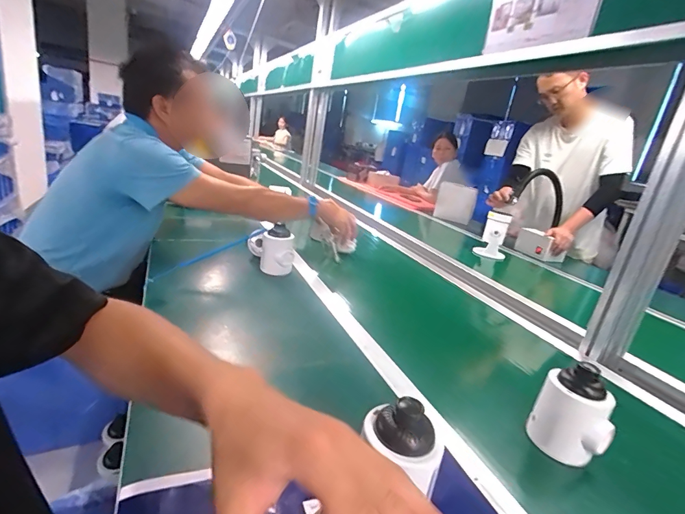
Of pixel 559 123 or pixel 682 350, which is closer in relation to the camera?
pixel 682 350

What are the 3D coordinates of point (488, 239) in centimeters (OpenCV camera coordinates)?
(58.3, -7.1, 146.6)

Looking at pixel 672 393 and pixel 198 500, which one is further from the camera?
pixel 672 393

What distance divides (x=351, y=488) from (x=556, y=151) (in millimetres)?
1705

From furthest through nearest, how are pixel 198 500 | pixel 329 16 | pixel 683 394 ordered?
1. pixel 329 16
2. pixel 683 394
3. pixel 198 500

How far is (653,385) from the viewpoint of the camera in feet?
2.296

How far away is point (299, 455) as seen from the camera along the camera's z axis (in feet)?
0.608

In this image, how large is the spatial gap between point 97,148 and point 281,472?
0.873 metres

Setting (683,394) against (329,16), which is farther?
(329,16)

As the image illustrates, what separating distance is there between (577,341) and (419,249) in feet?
2.171

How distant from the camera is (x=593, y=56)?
0.690 meters

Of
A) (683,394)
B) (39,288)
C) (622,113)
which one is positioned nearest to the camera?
(39,288)

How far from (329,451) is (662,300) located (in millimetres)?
1543

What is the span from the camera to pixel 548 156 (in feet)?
5.091

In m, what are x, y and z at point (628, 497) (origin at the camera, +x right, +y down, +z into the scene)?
(0.359, 0.302, 0.461)

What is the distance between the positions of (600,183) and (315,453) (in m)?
1.660

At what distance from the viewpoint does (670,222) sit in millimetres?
1101

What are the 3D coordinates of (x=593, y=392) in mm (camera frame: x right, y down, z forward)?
(303, 164, 443)

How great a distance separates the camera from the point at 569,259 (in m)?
1.632

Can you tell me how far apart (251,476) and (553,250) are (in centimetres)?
152.4

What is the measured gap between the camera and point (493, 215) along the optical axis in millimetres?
1415

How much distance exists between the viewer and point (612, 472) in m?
0.479

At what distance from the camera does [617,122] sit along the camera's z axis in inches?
50.06
